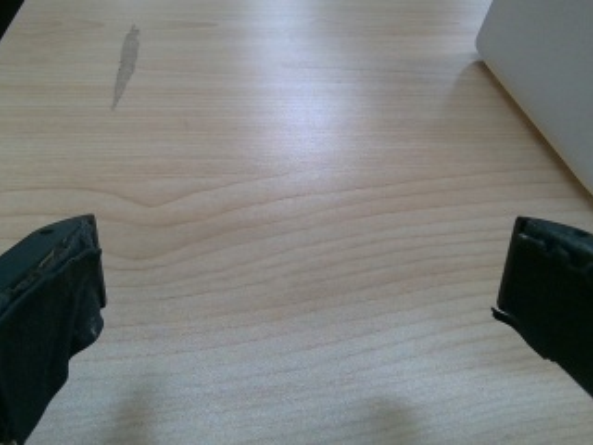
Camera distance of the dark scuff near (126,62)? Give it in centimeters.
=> 22
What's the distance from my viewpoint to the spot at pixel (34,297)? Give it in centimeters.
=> 6
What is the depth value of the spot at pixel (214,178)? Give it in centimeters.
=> 17
